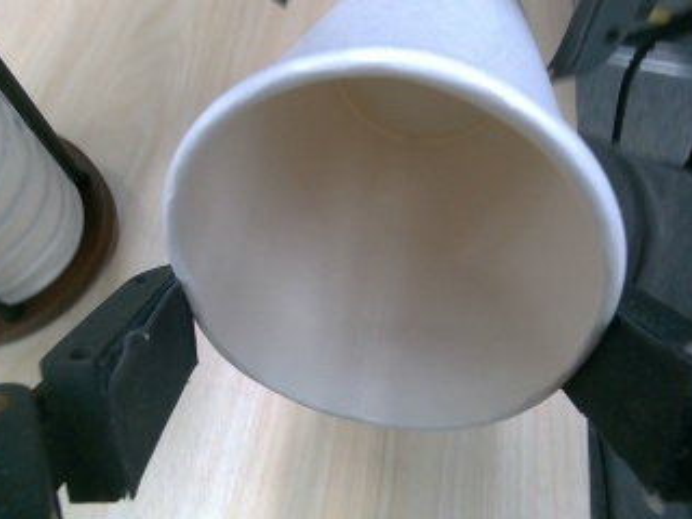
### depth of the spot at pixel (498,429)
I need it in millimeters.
205 millimeters

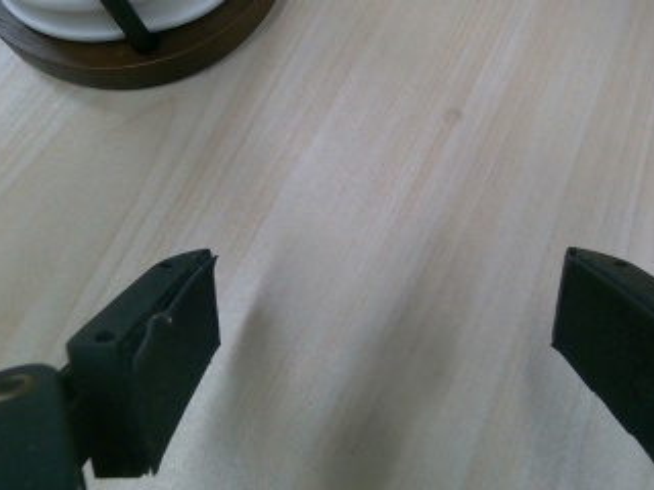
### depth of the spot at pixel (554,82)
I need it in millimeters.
153 millimeters

